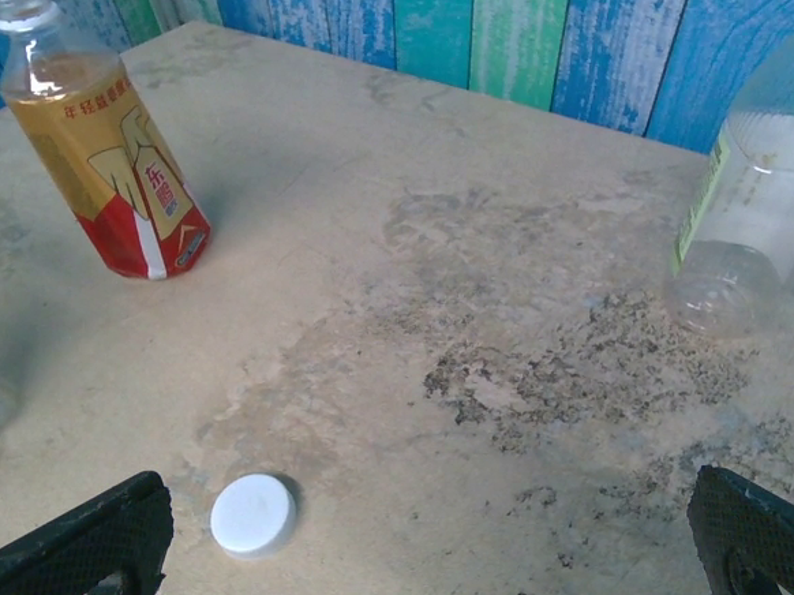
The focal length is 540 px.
1. Holding the labelled bottle located at column 66, row 88 still, which way must the gripper be shifted, right or left as the camera sees it, to end up at the labelled bottle located at column 66, row 88?
left
2. Tearing strips off a print of this image starting at its top, which of the round white cap located at column 254, row 511 or the labelled bottle located at column 66, row 88 is torn away first?
the labelled bottle
3. Suppose I flip the picture like a mirror. Where does the round white cap located at column 254, row 511 land relative to the labelled bottle located at column 66, row 88: left or right?
left
4. From which side should air be blown at the round white cap located at column 254, row 511 to move it toward the photo's middle, left or right?
left
